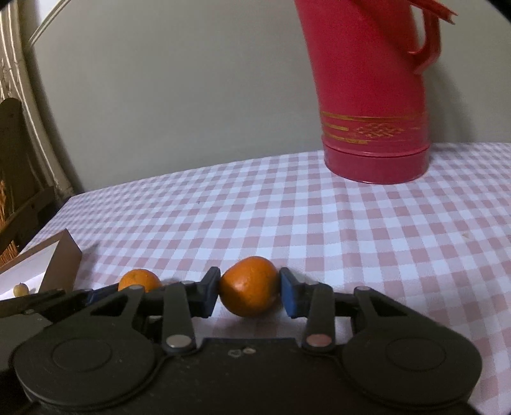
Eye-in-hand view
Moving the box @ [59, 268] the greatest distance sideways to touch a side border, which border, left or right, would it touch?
right

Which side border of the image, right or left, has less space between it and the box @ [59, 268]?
left

